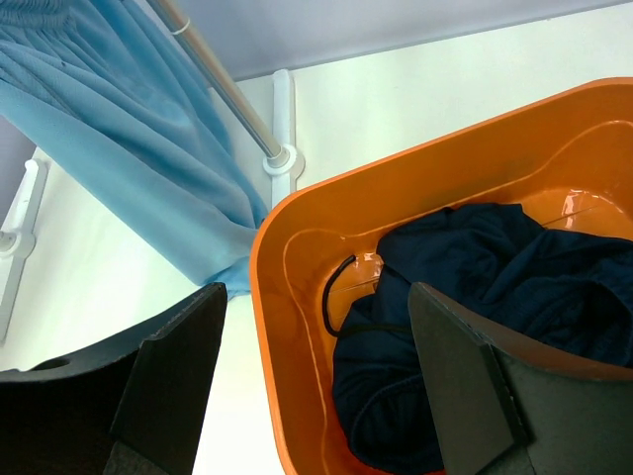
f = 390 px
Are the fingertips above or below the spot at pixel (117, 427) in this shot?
The fingertips appear above the spot at pixel (117, 427) in the shot.

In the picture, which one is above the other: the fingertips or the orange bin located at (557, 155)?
The orange bin located at (557, 155) appears above the fingertips in the picture.

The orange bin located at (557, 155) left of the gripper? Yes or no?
No

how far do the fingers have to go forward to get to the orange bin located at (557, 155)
Looks like 234 millimeters.

